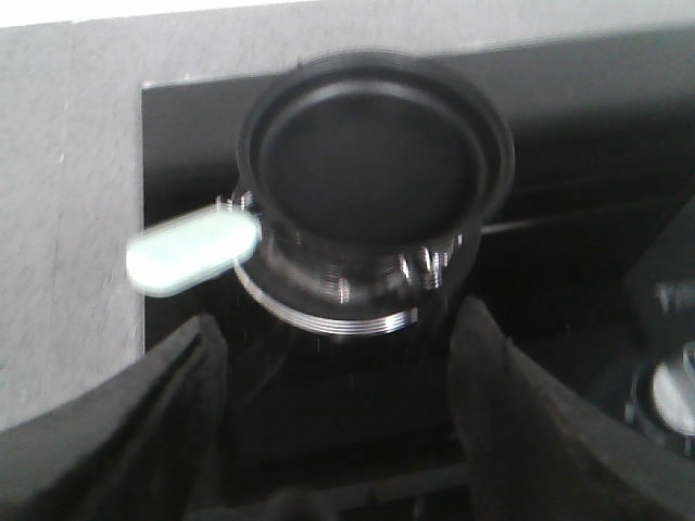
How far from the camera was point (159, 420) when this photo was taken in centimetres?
8.3

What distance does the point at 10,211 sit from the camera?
1.301 ft

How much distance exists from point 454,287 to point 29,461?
320 millimetres

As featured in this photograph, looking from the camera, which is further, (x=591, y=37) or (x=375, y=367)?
(x=591, y=37)

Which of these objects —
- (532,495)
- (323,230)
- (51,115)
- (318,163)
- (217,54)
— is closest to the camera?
(532,495)

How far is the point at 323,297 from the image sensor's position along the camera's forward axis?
1.136ft

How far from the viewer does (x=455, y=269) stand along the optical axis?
36.9cm

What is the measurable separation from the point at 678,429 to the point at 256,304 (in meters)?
0.27

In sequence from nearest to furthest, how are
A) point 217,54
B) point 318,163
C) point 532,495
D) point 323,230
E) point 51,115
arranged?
point 532,495 → point 323,230 → point 318,163 → point 51,115 → point 217,54

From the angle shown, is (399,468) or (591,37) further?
(591,37)

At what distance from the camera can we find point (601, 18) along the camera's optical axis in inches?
21.50

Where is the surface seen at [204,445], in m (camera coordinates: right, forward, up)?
(-0.028, 0.105, -0.041)

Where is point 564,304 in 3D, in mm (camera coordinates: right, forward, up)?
(148, 367, -47)

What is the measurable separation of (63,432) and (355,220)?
249mm

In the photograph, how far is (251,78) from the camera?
0.47 metres

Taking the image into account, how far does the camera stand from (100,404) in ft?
0.25

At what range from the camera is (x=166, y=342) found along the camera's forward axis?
100 mm

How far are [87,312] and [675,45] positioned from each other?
0.57 metres

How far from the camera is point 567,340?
0.35m

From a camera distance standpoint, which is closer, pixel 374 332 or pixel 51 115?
pixel 374 332

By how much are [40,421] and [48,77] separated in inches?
19.08

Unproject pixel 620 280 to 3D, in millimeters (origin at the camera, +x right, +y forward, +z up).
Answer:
(191, 376, -31)

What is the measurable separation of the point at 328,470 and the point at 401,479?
42mm
